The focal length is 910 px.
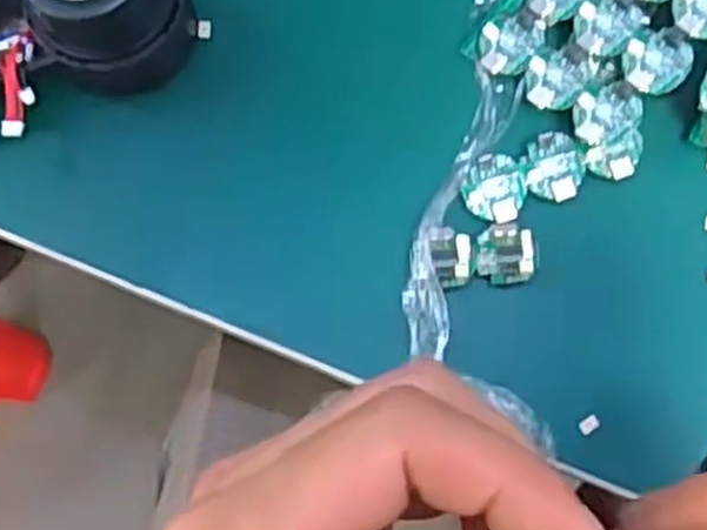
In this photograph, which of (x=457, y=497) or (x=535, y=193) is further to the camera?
(x=535, y=193)

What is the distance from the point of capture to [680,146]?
0.348 metres

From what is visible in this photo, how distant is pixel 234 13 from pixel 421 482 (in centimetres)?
25.9

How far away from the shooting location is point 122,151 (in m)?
0.369

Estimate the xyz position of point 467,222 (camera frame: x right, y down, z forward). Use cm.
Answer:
(4.3, -1.5, 34.0)

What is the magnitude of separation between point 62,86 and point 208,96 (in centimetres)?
5.6

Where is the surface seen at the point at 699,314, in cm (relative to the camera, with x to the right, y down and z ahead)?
(13.0, 1.9, 33.6)

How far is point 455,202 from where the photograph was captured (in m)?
0.342

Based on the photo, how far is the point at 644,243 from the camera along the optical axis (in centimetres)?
34.2

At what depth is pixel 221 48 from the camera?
14.58 inches

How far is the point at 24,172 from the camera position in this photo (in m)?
0.362

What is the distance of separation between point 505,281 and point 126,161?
0.158m

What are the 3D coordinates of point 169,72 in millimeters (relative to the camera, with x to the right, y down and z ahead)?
(-72, -76, 368)

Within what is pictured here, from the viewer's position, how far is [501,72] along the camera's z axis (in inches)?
13.80

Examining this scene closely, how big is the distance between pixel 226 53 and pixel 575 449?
20.6 centimetres

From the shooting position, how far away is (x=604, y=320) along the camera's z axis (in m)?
0.337

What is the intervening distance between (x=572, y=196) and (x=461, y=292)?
55 millimetres

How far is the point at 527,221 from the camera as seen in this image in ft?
1.112

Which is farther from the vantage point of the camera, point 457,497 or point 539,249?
point 539,249

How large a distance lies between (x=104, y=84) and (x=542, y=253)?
0.183 meters
